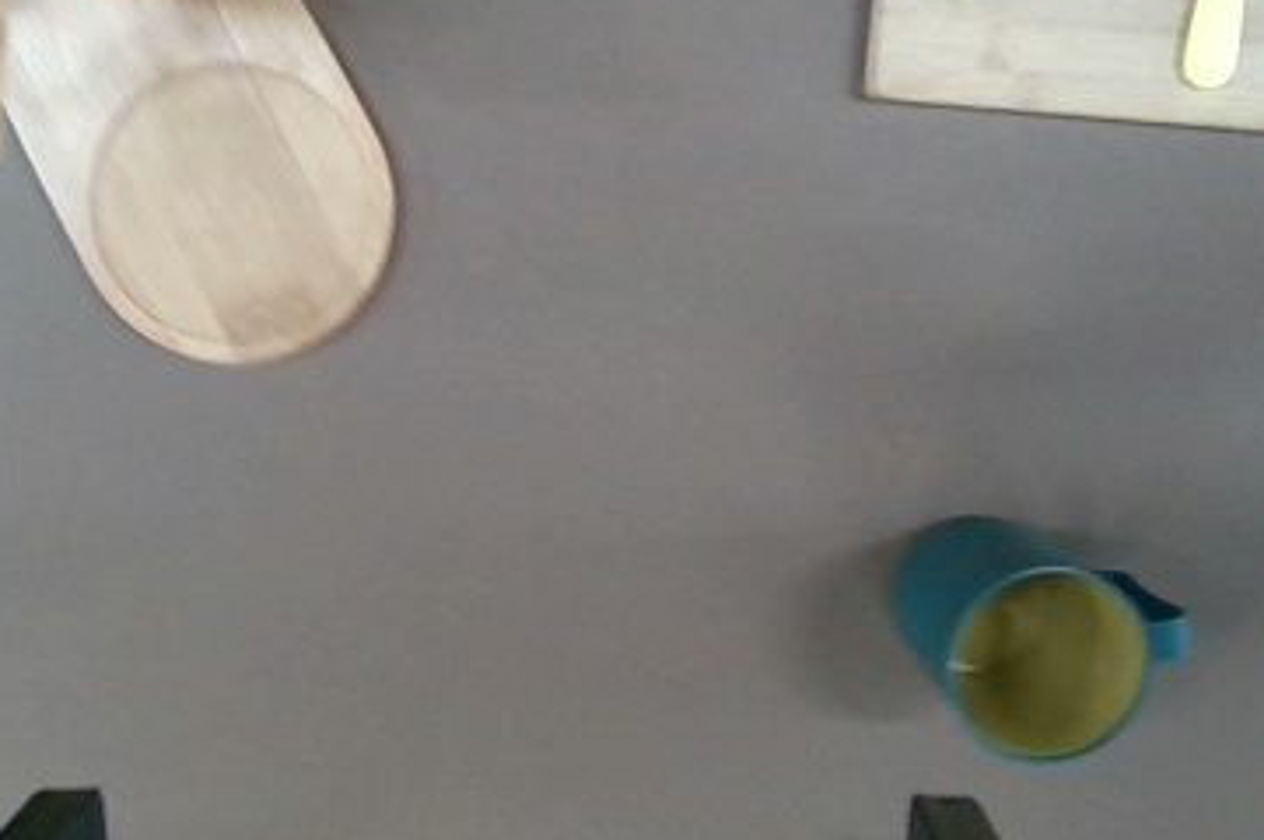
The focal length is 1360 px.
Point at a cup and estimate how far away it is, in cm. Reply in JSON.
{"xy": [1045, 645], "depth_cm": 59.1}
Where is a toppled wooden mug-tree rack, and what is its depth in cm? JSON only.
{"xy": [197, 134], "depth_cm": 57.8}
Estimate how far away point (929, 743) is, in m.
0.637
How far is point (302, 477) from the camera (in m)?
0.609
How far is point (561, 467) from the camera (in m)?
0.613
